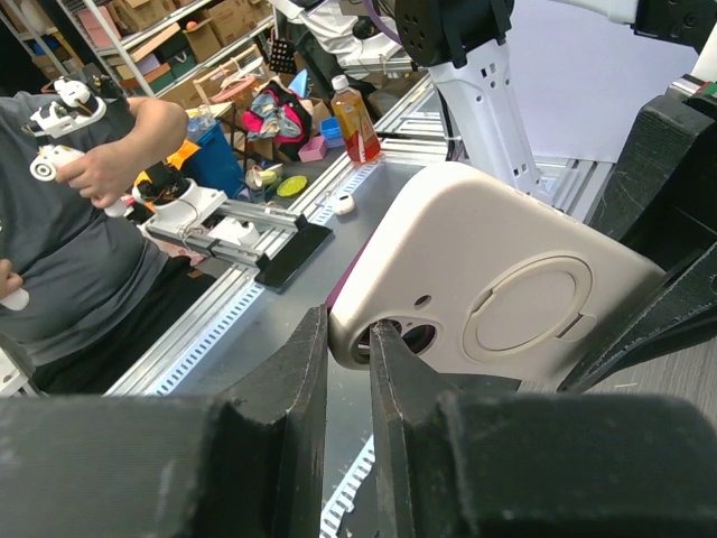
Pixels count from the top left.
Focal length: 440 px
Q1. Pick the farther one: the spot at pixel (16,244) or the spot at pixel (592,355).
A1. The spot at pixel (16,244).

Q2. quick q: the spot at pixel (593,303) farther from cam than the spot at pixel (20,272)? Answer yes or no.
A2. No.

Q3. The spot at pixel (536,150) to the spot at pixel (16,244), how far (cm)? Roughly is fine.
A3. 100 centimetres.

